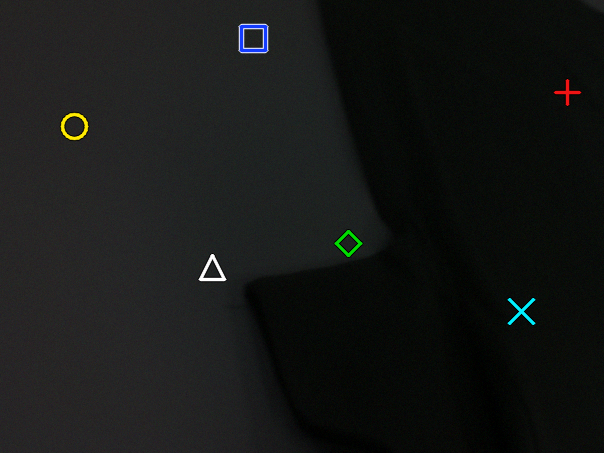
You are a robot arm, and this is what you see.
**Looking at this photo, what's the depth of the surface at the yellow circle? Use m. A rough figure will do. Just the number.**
0.21

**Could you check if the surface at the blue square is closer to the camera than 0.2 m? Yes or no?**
No.

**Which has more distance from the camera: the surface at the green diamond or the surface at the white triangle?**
surface at the green diamond

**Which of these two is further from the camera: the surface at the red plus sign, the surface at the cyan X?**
surface at the red plus sign

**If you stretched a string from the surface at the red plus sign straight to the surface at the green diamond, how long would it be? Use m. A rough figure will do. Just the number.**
0.35

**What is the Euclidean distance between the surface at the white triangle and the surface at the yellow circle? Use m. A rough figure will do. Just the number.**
0.07

